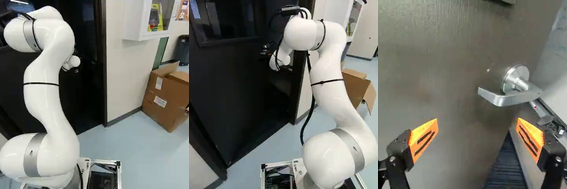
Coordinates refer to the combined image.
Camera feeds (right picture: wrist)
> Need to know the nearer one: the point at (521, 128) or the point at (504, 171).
the point at (521, 128)
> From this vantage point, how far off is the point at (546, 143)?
5 inches
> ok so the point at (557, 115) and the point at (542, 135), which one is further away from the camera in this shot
the point at (557, 115)
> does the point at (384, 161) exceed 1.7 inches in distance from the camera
yes
